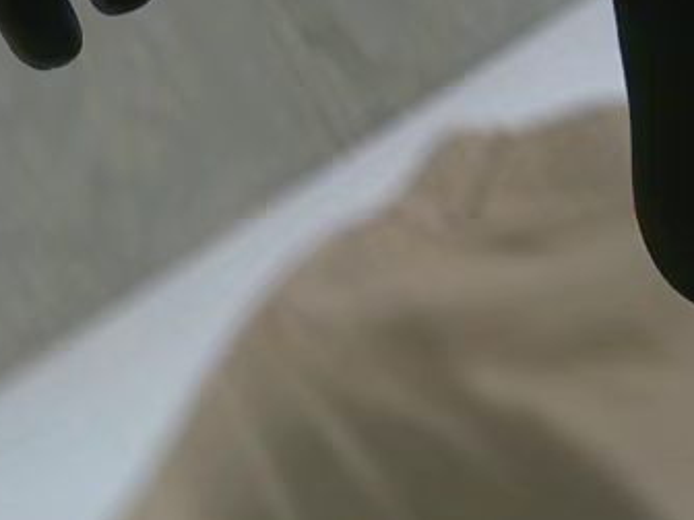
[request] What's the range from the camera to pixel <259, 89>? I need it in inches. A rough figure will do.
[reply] ~28 inches.
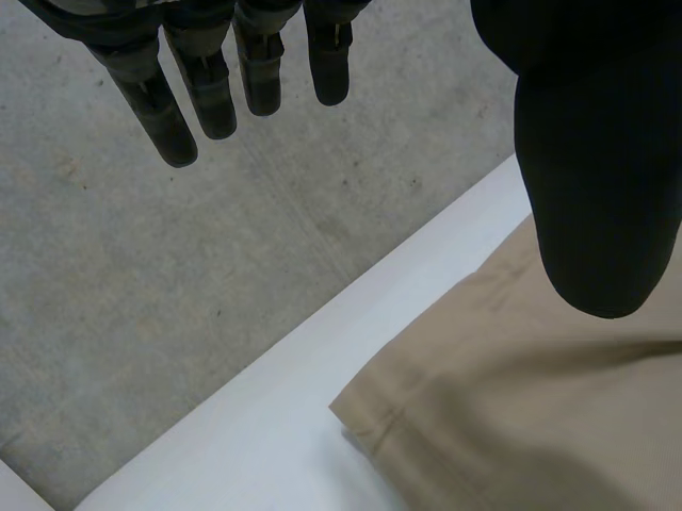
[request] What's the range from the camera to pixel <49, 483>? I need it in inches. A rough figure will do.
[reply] ~25 inches.
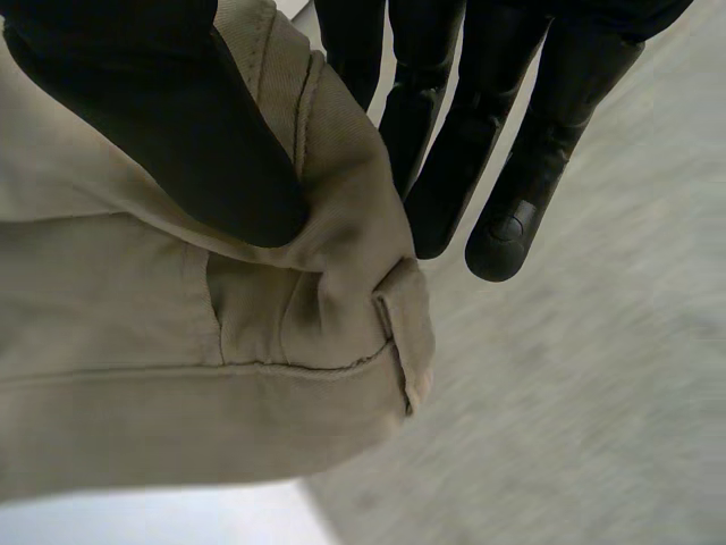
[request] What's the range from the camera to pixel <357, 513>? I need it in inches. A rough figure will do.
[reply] ~26 inches.
